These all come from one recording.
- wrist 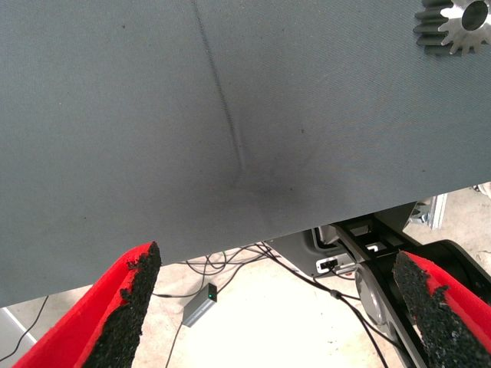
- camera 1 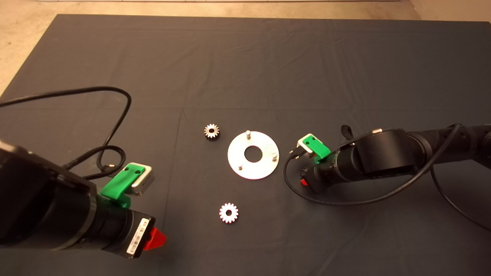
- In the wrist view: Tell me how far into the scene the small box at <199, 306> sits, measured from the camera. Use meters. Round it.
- ~1.28 m
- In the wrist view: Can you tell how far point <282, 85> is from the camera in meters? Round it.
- ~0.19 m
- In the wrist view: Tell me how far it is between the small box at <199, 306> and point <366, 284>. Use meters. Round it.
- ~0.93 m
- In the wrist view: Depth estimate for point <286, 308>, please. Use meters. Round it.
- ~1.42 m
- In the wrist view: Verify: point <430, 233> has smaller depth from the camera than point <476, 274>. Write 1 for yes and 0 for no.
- 0
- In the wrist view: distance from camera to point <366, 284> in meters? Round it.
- ~0.53 m
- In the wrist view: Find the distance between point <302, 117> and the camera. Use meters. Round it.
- ~0.20 m
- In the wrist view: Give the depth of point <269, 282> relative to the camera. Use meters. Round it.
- ~1.33 m
